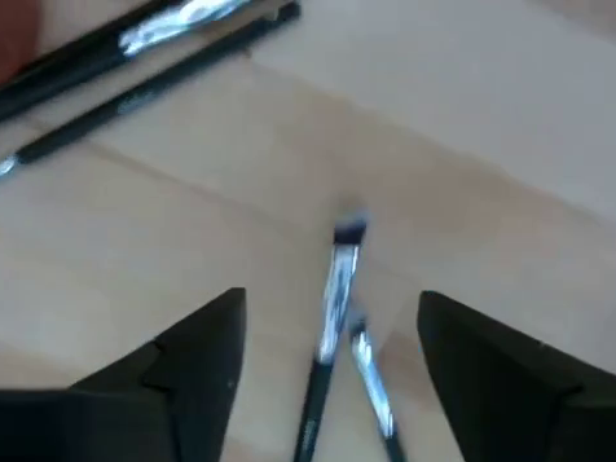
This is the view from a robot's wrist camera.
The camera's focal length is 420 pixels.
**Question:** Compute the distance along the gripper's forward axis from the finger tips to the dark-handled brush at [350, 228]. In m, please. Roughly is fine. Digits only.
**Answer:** 0.04

